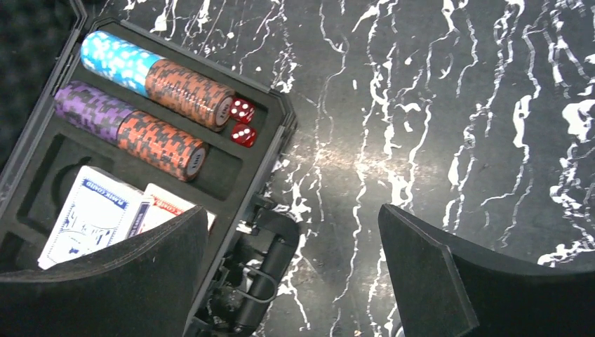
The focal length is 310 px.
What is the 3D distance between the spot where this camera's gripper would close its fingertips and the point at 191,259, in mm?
51

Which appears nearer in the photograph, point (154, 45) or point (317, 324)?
point (154, 45)

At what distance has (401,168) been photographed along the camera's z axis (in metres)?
0.308

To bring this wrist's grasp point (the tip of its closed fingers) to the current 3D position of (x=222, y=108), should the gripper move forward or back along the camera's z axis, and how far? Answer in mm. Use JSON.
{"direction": "forward", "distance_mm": 117}

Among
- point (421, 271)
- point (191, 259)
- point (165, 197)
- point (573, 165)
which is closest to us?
point (421, 271)

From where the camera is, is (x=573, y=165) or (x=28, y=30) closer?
(x=28, y=30)

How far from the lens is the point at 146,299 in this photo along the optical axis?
88 millimetres

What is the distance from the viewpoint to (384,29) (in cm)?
31.4

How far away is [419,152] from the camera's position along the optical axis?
30.7 centimetres

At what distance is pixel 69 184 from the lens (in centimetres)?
30.0

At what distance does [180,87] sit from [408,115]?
0.219m

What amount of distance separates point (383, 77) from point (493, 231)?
189 mm

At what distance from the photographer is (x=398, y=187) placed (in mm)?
307

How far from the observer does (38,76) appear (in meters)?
0.285

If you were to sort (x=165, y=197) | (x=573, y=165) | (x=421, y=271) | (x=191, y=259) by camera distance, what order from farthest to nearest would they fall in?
(x=573, y=165)
(x=165, y=197)
(x=191, y=259)
(x=421, y=271)

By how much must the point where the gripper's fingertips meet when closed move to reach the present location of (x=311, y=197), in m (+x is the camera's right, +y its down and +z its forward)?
(0.015, 0.008, 0.164)

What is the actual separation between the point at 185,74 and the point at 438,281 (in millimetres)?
249

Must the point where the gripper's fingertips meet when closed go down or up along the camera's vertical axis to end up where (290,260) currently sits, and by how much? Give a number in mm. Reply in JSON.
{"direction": "down", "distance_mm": 69}

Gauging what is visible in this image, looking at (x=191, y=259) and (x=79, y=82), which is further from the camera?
(x=79, y=82)

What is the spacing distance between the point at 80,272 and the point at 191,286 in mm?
62

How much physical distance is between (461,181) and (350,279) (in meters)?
0.149

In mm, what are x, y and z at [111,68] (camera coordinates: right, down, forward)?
(-163, -90, 263)

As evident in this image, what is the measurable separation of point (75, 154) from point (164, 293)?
0.865 ft

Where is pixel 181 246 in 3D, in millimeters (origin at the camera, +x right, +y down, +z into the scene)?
(-44, 28, 114)

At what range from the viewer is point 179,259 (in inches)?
4.41

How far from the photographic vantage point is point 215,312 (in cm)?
31.5

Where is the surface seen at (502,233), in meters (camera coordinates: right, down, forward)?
(0.203, 0.061, 0.298)
